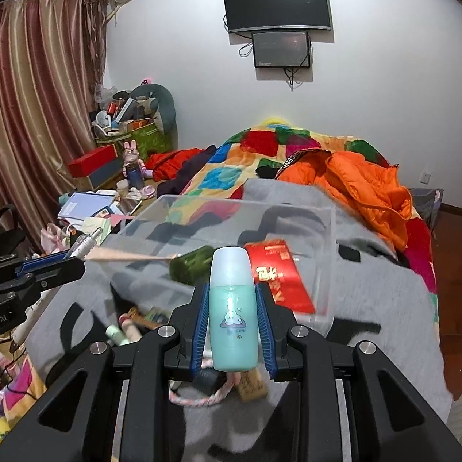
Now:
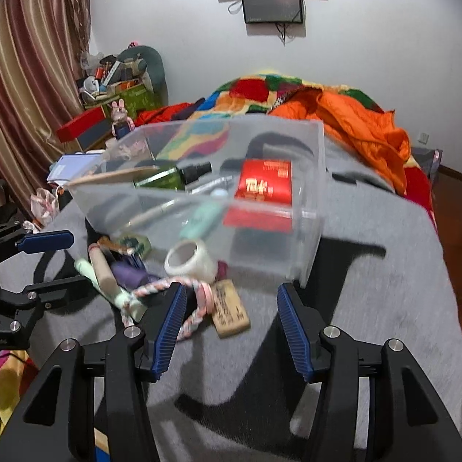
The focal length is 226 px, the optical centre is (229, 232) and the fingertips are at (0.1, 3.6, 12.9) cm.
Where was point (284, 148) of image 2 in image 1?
[296, 221]
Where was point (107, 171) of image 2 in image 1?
[128, 241]
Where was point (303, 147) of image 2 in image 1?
[313, 219]
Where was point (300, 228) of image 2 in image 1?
[314, 321]
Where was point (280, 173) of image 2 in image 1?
[282, 257]
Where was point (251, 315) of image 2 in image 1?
[268, 385]
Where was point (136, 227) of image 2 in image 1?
[163, 303]
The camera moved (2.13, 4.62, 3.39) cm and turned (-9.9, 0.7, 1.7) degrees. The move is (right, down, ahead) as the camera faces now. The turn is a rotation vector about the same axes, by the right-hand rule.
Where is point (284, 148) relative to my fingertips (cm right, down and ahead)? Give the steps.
Same point in image 1: (296, 221)
Lens distortion: too large to triangulate
Estimated depth ≈ 25.3 cm
Right of the camera ≈ 6.7 cm
Down from the camera ≈ -10.2 cm
From the fingertips = (right, down, depth) − fingertips = (6.7, -10.2, 25.3) − (0.1, 3.6, 12.9) = (6.6, -13.8, 12.4) cm
If I closed now, would that point be between the fingertips? no
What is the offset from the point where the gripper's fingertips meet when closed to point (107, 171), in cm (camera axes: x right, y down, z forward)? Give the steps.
Same point in image 1: (128, 241)
Lens distortion: too large to triangulate
Estimated depth ≈ 25.7 cm
Right of the camera ≈ -15.9 cm
Down from the camera ≈ -8.0 cm
From the fingertips = (right, down, depth) − fingertips = (-15.9, -8.0, 25.7) − (0.1, 3.6, 12.9) = (-16.0, -11.6, 12.8) cm
If I closed now, would that point be between the fingertips? no
